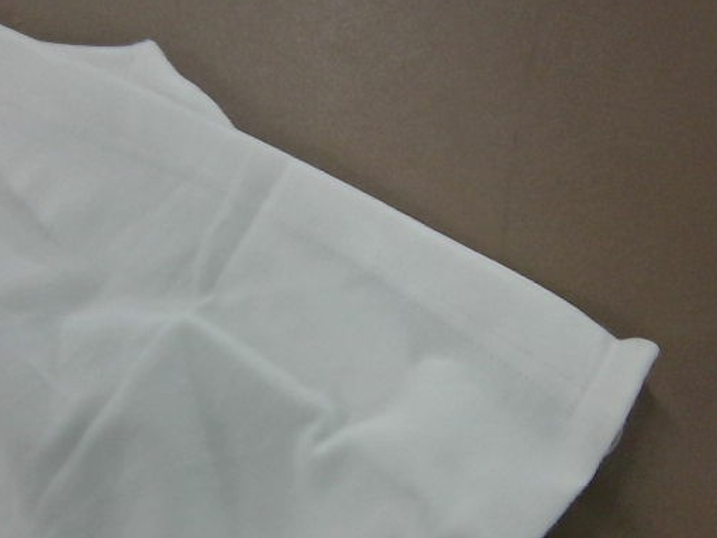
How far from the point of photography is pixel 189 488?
0.18 meters

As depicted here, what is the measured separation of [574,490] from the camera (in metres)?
0.17

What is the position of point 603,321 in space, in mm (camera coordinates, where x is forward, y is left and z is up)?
(183, -70, -15)

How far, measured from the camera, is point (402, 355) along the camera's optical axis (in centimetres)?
19.0

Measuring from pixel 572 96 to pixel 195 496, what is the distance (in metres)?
0.17

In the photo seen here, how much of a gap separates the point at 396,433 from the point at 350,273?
5.1 centimetres

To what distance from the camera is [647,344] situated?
6.98 inches

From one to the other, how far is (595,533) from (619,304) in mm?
63

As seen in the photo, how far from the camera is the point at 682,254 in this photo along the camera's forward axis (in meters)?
0.18

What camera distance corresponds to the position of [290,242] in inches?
8.12

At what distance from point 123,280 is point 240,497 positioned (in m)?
0.08

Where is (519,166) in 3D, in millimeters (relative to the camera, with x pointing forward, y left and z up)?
(201, -50, 32)

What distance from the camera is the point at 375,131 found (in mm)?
213

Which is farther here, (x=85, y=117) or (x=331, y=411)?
(x=85, y=117)

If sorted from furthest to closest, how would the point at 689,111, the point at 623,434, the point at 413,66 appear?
the point at 413,66, the point at 689,111, the point at 623,434

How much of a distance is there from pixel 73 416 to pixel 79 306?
0.114 ft

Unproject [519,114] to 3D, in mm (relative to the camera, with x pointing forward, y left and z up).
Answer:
(206, -51, 49)

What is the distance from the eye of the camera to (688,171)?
19.1 cm

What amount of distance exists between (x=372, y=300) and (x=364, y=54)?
8.6cm

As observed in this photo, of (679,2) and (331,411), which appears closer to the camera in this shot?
(331,411)

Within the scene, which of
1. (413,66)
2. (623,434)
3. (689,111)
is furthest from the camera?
(413,66)

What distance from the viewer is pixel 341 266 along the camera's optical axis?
0.20 m

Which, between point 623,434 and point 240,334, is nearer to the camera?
point 623,434
